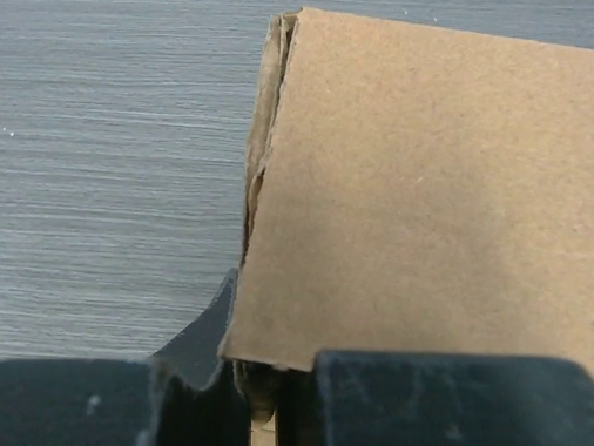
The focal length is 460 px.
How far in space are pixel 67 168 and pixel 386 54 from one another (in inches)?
9.31

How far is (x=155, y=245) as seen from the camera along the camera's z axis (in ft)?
0.809

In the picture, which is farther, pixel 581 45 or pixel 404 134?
pixel 581 45

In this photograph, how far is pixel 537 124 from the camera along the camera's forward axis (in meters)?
0.077

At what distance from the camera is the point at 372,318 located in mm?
61

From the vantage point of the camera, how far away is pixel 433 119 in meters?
0.076

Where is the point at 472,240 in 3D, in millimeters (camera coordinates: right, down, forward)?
(25, 2, 68)

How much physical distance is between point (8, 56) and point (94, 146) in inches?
3.82

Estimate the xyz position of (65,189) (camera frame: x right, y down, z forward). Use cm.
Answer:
(-13.3, -1.9, 25.8)

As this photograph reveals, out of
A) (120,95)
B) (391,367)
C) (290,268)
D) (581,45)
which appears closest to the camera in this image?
(391,367)

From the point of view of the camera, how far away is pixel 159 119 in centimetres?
28.0

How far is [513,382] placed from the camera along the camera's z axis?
1.34 inches

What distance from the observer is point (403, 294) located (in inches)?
2.49

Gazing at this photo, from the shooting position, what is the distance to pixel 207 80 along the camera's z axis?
29.4cm

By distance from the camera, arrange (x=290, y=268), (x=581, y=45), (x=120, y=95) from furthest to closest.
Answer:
(x=581, y=45)
(x=120, y=95)
(x=290, y=268)

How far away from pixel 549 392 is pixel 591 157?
5.6 centimetres

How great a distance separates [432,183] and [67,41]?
311 mm

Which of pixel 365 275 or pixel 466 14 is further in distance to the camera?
pixel 466 14

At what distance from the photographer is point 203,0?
322 mm

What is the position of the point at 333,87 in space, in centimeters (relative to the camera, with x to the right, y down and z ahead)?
(0.6, -2.2, 7.6)

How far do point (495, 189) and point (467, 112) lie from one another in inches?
0.56
